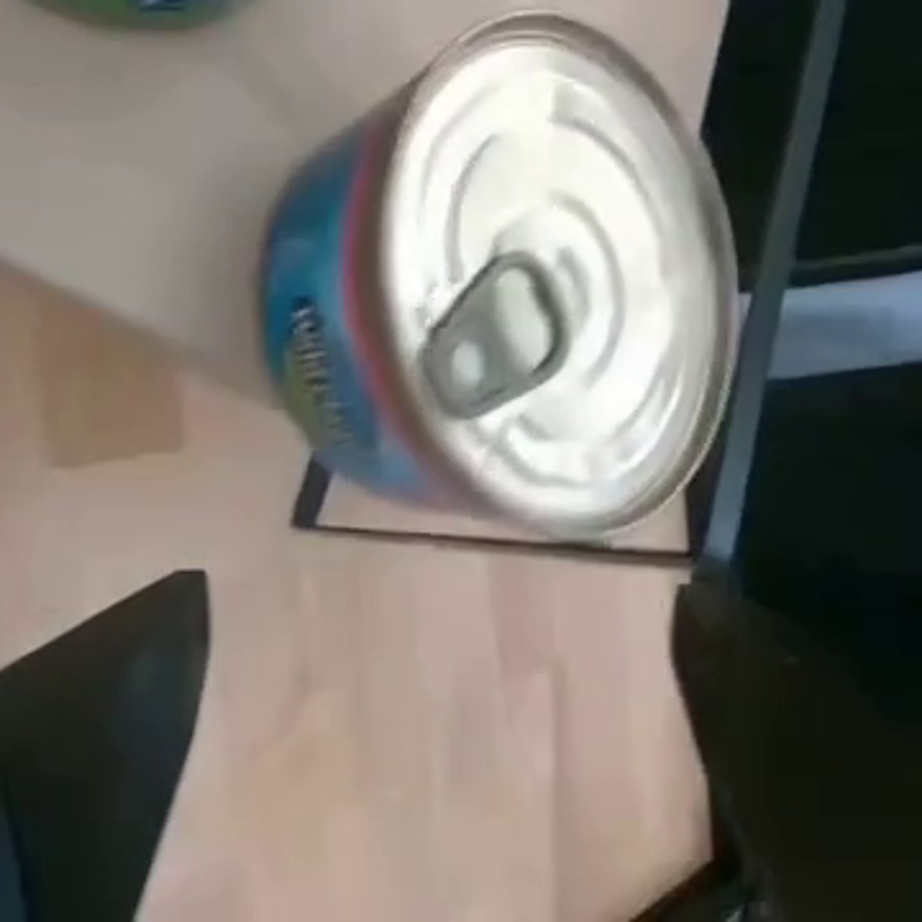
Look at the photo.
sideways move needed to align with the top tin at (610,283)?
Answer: The left/right displacement of the top tin at (610,283) relative to the tool tip is 2.9 cm to the right.
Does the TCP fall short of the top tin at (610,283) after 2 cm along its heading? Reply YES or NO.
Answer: YES
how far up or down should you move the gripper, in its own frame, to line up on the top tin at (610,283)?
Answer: The up/down move of the end effector in its own frame that lines it up with the top tin at (610,283) is 3.6 cm up.
